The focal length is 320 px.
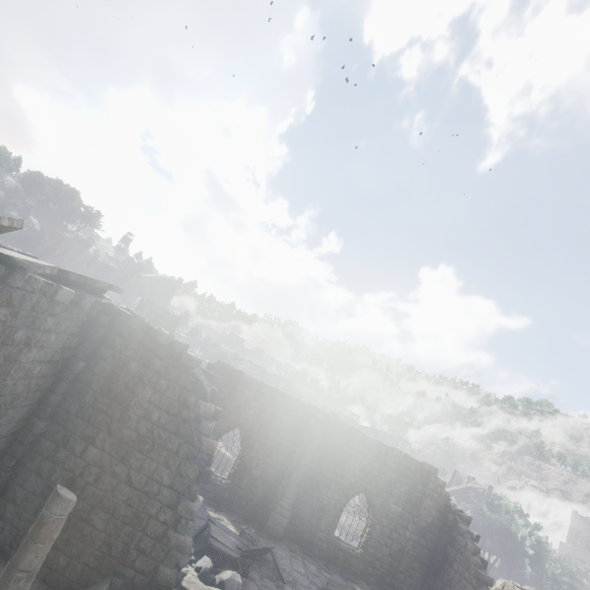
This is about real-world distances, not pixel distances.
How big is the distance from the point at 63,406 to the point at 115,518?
3.47 m

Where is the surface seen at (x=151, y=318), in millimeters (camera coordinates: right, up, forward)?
(-19488, -3267, 42625)

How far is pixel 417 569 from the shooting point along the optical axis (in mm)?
17659

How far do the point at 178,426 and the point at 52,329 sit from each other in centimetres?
431

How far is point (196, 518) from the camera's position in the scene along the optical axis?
14833 mm

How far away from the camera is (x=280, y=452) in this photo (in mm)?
18361

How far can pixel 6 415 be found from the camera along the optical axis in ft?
25.7

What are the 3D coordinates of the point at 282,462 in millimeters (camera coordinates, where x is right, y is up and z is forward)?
(-731, -9762, 18265)

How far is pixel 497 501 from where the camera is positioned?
56066 mm

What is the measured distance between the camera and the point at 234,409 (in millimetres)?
18590

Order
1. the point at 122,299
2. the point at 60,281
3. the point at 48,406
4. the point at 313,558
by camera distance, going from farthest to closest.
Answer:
the point at 122,299 > the point at 313,558 > the point at 48,406 > the point at 60,281

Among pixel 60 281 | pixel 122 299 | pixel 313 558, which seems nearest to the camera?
pixel 60 281

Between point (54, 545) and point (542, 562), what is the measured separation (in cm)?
7021

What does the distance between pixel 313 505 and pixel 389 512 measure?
14.6ft

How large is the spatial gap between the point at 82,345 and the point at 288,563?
13.8m

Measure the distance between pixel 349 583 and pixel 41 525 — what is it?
53.3 ft

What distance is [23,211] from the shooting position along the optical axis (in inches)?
2964

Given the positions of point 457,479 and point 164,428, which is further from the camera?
point 457,479

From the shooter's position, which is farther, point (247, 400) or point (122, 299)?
point (122, 299)

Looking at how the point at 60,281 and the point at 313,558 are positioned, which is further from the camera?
the point at 313,558

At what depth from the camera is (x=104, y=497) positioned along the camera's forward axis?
8702mm

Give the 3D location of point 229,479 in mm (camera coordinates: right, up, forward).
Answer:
(-3720, -10442, 17739)

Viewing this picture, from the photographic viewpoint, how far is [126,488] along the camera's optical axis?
28.9ft
